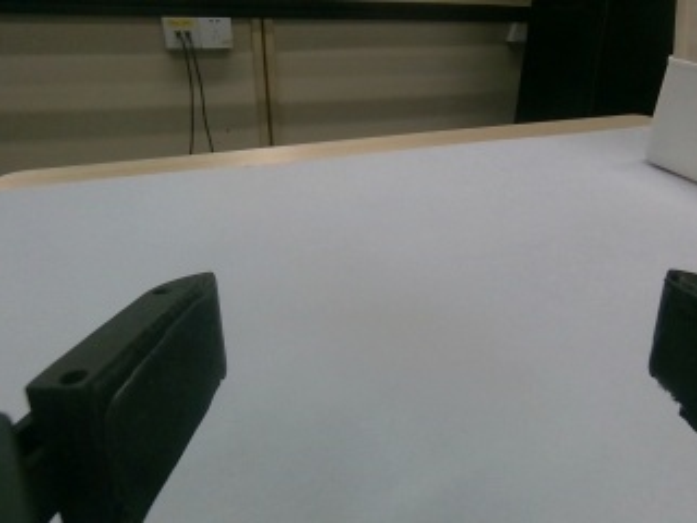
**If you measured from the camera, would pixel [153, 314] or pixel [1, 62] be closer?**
pixel [153, 314]

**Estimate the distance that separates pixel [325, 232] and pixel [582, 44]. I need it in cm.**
126.2 cm

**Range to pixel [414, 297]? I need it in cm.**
25.3 cm

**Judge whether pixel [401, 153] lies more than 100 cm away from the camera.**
no

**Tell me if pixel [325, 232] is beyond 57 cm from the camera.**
no

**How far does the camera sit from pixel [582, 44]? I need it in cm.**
122.8 cm

